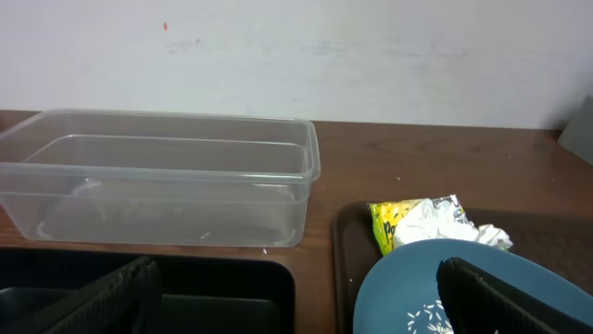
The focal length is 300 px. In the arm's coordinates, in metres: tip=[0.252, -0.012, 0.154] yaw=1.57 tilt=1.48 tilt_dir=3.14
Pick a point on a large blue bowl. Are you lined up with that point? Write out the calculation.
Large blue bowl: at (396, 306)
Going straight down, the gripper lands: below the picture
Offset right in the picture ≈ 0.093 m
Offset up in the picture ≈ 0.092 m
Picture right, in the arm's axes = (cos(yaw), sin(yaw)) = (cos(1.57), sin(1.57)) = (0.001, 1.000)
Picture up, in the arm's axes = (-sin(yaw), cos(yaw)) = (-1.000, 0.001)
Move = offset right · picture right + offset up · picture up = 0.093 · (0.001, 1.000) + 0.092 · (-1.000, 0.001) = (-0.092, 0.093) m
Target = tip + move = (0.252, -0.012) + (-0.092, 0.093) = (0.160, 0.081) m
Distance to move = √((-0.092)² + 0.093²) = 0.131 m
Lined up (within 0.02 m)? 0.131 ≥ 0.02, so no
